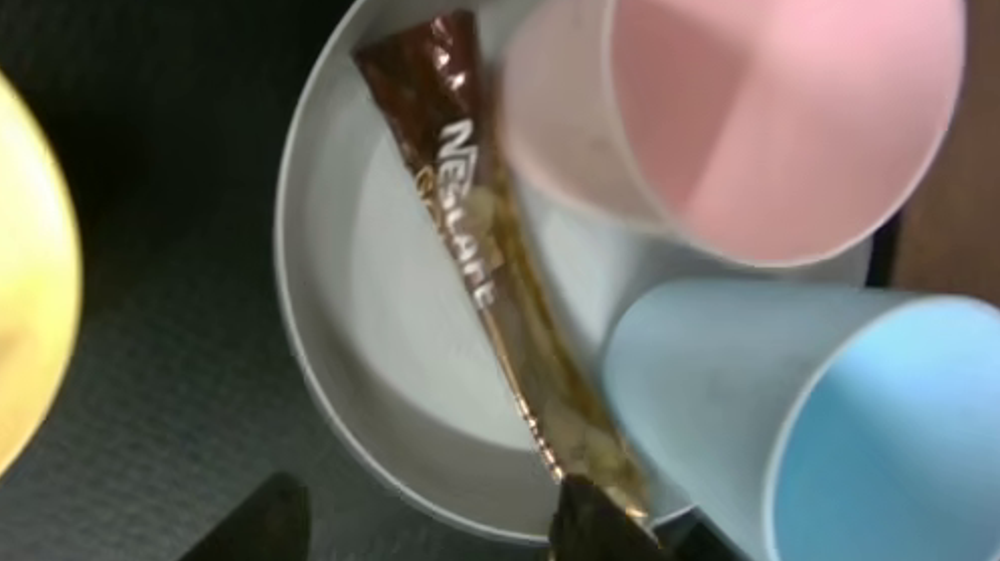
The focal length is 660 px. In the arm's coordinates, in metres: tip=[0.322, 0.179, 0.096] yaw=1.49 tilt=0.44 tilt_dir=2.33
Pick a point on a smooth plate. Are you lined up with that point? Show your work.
Smooth plate: pixel (373, 340)
Spot straight below the gripper: (327, 353)
Gap right in the image ~ 0.015 m
Gap up in the image ~ 0.001 m
Image right, in the arm's axes = (cos(yaw), sin(yaw)) = (cos(1.49), sin(1.49)) = (0.081, 0.997)
Image up, in the arm's axes = (-sin(yaw), cos(yaw)) = (-0.997, 0.081)
Move = gap right * image right + gap up * image up = 0.015 * (0.081, 0.997) + 0.001 * (-0.997, 0.081) = (0.000, 0.015) m
Goal = tip + move = (0.322, 0.179) + (0.000, 0.015) = (0.322, 0.194) m
Distance to move = sqrt(0.000**2 + 0.015**2) = 0.015 m
Lined up (within 0.02 m)? 0.015 < 0.02, so yes
